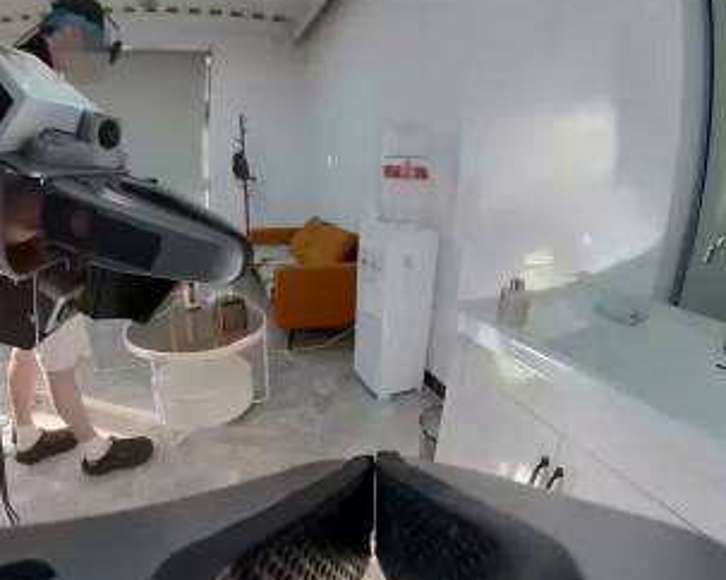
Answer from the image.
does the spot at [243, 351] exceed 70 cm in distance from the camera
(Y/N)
Y
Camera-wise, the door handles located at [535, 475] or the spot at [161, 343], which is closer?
The door handles located at [535, 475] is closer to the camera.
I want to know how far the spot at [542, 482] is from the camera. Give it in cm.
61.5 cm, roughly.
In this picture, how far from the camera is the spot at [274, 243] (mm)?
About 3392 mm from the camera.
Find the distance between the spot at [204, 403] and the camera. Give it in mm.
That's 1393 mm.
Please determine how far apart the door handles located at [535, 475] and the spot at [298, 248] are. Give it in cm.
It's about 247.9 cm.
